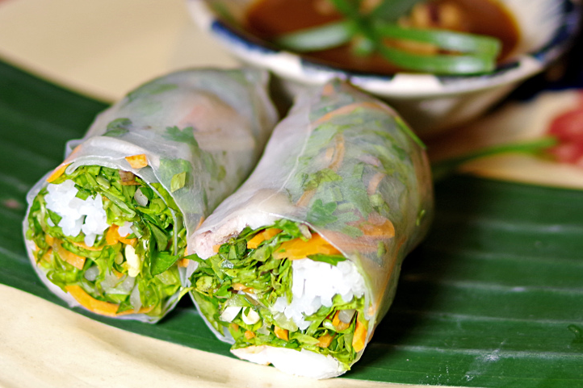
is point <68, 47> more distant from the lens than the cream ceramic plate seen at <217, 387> yes
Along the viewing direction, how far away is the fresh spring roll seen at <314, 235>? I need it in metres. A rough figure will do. About 0.37 metres from the camera.
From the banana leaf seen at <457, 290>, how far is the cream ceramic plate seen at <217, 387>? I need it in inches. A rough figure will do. It comes to 3 inches.
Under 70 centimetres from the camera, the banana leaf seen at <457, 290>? yes
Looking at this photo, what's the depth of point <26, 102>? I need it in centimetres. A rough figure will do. 46 centimetres from the camera.
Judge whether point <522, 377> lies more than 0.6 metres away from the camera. no
